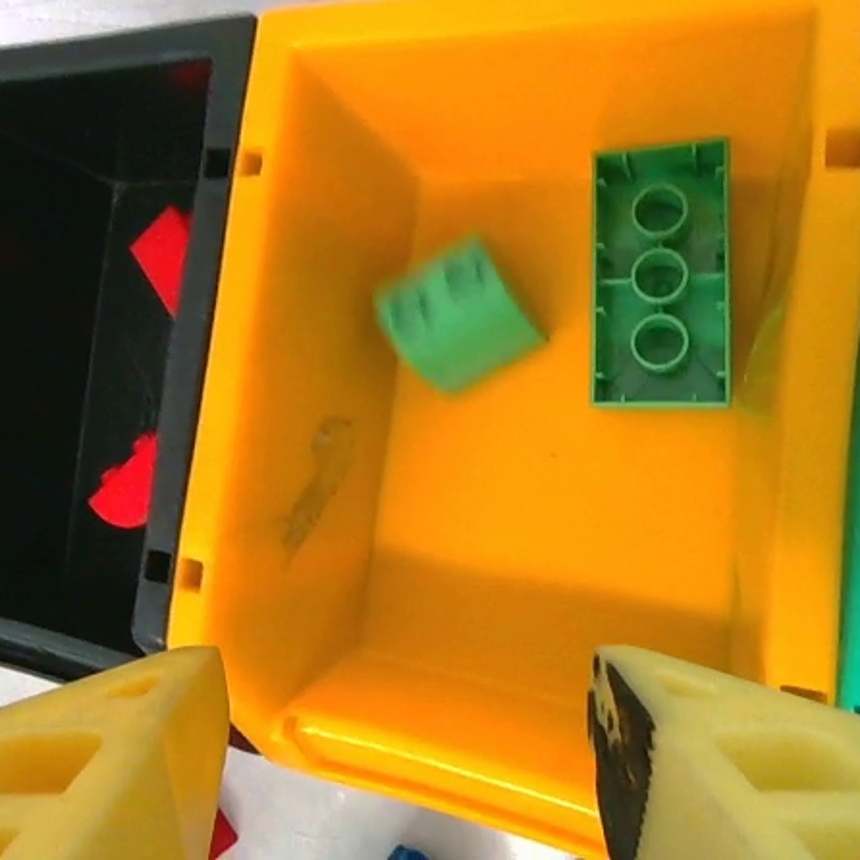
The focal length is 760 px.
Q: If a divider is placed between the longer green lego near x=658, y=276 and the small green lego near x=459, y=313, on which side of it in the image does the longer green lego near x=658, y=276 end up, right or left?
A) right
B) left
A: A
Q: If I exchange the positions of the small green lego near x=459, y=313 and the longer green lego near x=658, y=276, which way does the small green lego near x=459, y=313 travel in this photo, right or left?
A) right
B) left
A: A
